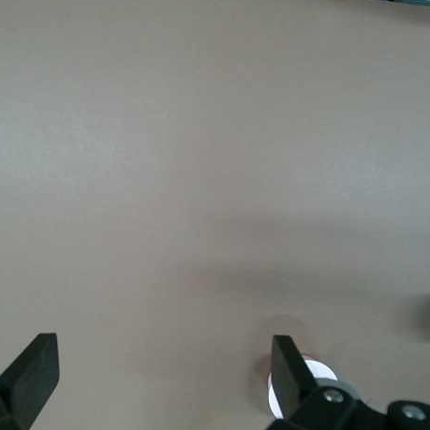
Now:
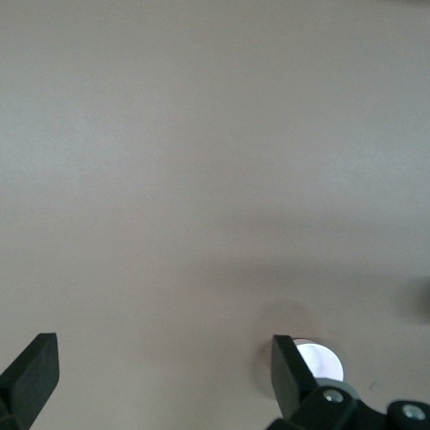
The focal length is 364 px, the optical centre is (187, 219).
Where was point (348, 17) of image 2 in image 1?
[351, 34]
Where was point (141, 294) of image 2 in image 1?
[138, 306]
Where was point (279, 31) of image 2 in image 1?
[283, 45]
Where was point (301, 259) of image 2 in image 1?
[299, 274]
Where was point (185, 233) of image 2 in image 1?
[183, 245]
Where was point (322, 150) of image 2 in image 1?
[323, 165]
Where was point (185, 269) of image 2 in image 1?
[182, 281]
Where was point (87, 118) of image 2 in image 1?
[88, 126]
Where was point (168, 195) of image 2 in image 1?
[167, 206]
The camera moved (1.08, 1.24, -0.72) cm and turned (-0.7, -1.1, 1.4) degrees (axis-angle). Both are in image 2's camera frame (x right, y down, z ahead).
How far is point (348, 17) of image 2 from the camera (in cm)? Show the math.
In image 1: (351, 34)
Lens distortion: small
With the camera's turn undone = (351, 34) rotated by (0.7, 1.1, -1.4) degrees = (356, 23)
Disparity in x = 356 - 348 = 8 px, too small to triangulate
Depth ≈ 58.6 cm
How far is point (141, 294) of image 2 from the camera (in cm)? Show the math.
In image 1: (138, 306)
Lens distortion: small
With the camera's turn undone = (138, 306) rotated by (0.7, 1.1, -1.4) degrees = (147, 302)
Disparity in y = 302 - 294 = 8 px, too small to triangulate
Depth ≈ 61.8 cm
